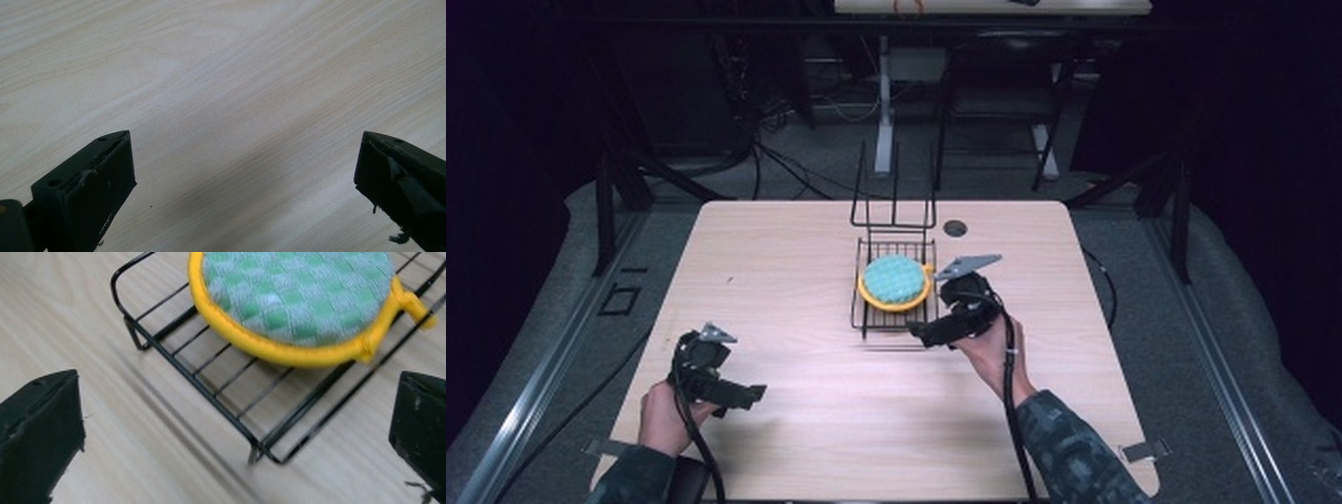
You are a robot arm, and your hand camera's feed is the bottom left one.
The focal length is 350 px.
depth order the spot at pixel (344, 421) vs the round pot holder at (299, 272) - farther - the spot at pixel (344, 421)
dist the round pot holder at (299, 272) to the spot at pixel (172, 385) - 106 mm
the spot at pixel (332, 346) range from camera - 184 mm
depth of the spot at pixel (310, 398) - 222 mm
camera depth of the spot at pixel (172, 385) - 228 mm
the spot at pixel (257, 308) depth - 177 mm
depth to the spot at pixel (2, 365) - 237 mm
